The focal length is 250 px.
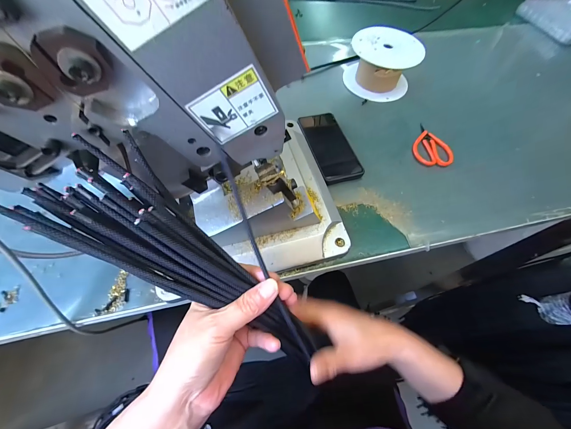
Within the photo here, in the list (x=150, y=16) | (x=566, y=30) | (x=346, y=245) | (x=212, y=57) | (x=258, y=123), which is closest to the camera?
(x=150, y=16)

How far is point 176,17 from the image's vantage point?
0.12 metres

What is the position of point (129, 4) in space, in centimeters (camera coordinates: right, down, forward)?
(-6.8, -9.2, 10.9)

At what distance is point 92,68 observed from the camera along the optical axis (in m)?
0.13

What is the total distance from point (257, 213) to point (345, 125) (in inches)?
12.91

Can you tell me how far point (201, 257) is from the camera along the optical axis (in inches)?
7.06

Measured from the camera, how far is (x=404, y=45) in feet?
1.74

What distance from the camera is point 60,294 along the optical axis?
33.1 cm

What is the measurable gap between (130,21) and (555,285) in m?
0.69

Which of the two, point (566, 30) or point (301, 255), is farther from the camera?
point (566, 30)

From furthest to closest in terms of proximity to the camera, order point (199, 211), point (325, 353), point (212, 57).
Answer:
point (199, 211)
point (325, 353)
point (212, 57)

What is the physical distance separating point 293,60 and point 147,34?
0.302ft

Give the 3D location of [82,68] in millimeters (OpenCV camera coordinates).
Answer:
(-102, -73, 124)

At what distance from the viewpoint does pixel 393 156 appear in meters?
0.48

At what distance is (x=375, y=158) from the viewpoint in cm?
47.4

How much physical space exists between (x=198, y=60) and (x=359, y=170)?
35.0cm

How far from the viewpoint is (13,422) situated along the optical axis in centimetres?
93.9

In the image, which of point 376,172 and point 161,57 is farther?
point 376,172

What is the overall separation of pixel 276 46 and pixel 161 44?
0.239 ft

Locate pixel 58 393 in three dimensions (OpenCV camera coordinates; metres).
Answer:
(-0.955, 0.753, 1.047)

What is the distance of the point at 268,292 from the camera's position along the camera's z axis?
19.3 centimetres

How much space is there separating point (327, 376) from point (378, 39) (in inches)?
24.80

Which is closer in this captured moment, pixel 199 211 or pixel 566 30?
pixel 199 211
